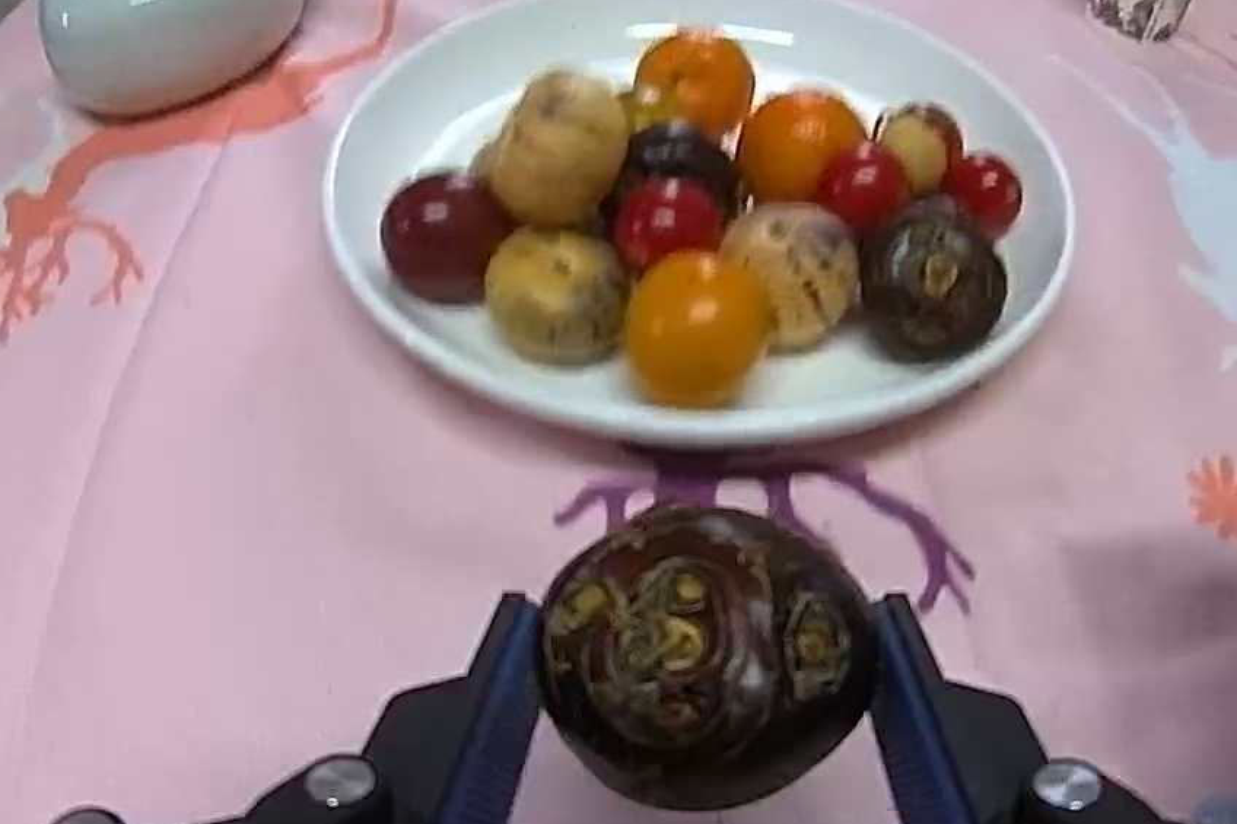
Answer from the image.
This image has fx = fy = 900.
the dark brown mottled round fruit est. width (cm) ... 4.1
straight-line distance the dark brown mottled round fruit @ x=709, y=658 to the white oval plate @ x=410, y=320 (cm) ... 17.7
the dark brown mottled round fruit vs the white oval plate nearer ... dark brown mottled round fruit
